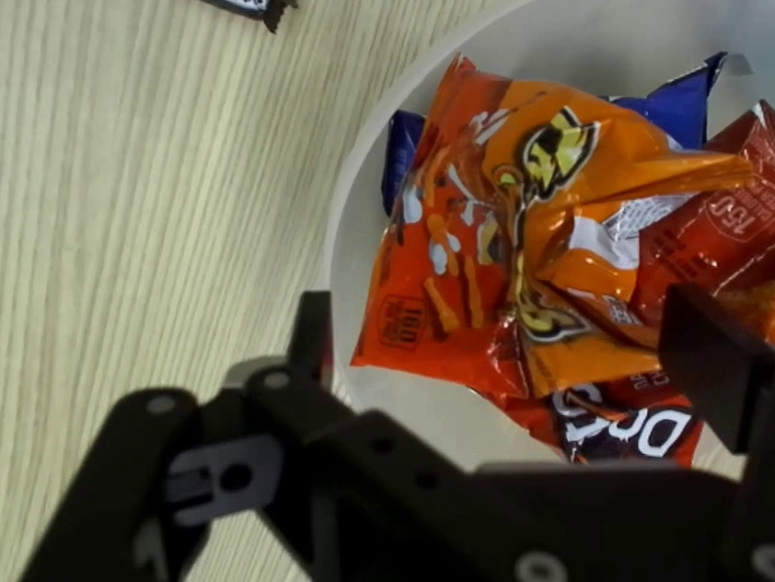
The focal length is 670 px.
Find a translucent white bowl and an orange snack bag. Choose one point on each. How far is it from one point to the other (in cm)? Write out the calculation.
Translucent white bowl: pixel (618, 28), depth: about 25.2 cm
Orange snack bag: pixel (537, 155), depth: about 19.2 cm
Difference across the image: about 7.2 cm
Depth difference = 25.2 - 19.2 = 6.0 cm
Straight-line distance = sqrt(difference across the image^2 + depth difference^2) = sqrt(7.2^2 + 6.0^2) = 9.4 cm
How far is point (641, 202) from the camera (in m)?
0.18
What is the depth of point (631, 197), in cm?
18.2
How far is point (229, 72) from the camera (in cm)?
27.4
